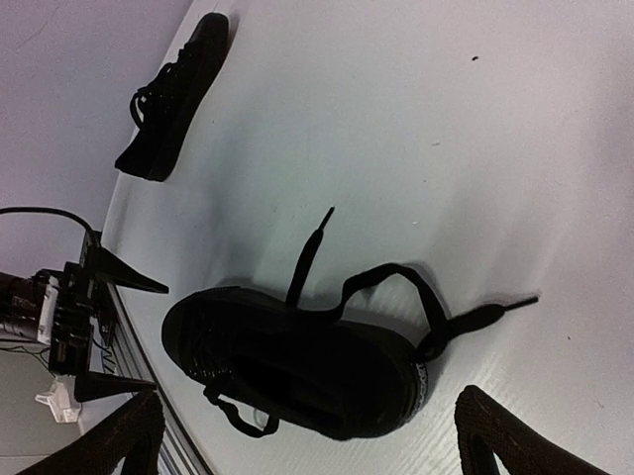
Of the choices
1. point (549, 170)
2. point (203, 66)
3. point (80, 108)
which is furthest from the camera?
point (80, 108)

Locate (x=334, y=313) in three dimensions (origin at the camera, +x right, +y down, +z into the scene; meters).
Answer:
(0.016, 0.051, 0.227)

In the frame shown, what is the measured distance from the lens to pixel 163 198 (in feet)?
1.46

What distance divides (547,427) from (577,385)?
2.7cm

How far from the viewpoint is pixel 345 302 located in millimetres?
223

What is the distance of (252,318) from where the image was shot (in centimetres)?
22.9

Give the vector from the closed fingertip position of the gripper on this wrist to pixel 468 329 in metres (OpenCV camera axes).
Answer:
(0.083, -0.002, 0.073)

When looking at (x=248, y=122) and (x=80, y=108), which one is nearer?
(x=248, y=122)

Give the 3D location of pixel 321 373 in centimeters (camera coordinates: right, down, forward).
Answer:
(0.7, 7.7, 18.3)

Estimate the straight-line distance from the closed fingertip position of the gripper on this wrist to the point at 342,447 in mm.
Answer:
148

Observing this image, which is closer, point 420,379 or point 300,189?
point 420,379

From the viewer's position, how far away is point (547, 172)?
148 mm

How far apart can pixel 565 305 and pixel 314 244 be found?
0.559 feet

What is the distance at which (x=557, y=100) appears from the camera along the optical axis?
14.5 cm

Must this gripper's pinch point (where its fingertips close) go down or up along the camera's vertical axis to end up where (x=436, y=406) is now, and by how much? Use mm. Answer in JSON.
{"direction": "down", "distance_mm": 45}

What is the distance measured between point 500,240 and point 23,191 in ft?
2.56

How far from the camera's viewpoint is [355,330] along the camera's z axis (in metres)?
0.19

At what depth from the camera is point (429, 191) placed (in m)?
0.20

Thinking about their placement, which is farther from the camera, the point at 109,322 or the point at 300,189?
the point at 109,322

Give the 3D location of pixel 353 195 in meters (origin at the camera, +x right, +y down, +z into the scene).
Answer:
(0.030, -0.029, 0.232)

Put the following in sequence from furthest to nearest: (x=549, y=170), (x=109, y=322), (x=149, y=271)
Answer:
(x=109, y=322) → (x=149, y=271) → (x=549, y=170)

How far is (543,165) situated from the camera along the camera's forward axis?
0.15 meters

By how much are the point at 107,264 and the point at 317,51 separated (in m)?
0.27

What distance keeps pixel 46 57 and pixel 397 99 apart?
0.65 meters

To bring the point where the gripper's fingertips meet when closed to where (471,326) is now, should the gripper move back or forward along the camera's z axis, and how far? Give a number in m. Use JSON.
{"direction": "forward", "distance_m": 0.073}

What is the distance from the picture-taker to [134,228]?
51.4 cm

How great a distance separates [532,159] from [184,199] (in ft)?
1.20
